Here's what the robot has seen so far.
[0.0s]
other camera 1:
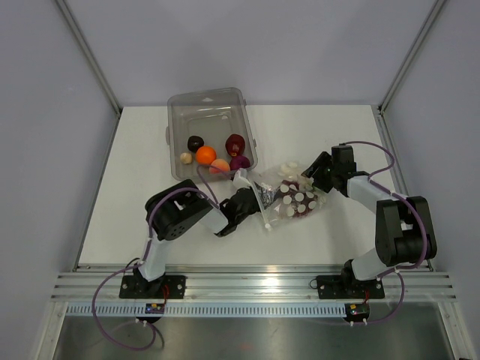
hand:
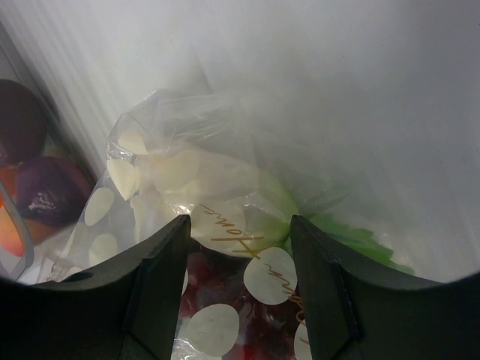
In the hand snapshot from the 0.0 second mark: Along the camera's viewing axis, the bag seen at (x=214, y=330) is 14cm out.
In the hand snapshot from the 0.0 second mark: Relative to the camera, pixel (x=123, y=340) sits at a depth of 7cm.
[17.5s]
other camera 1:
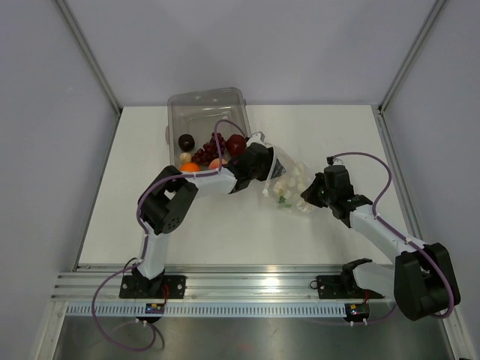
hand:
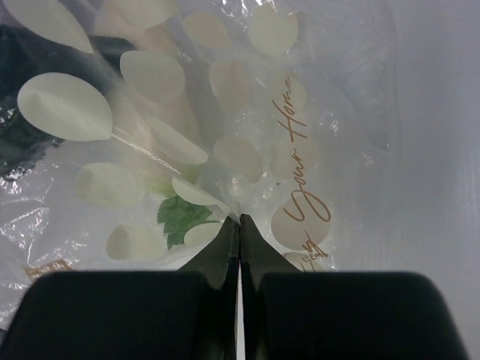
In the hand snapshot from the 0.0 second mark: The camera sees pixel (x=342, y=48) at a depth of 14cm.
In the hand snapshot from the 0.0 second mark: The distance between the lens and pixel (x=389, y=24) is 13cm.
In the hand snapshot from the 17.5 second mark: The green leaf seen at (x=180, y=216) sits 17cm from the camera.
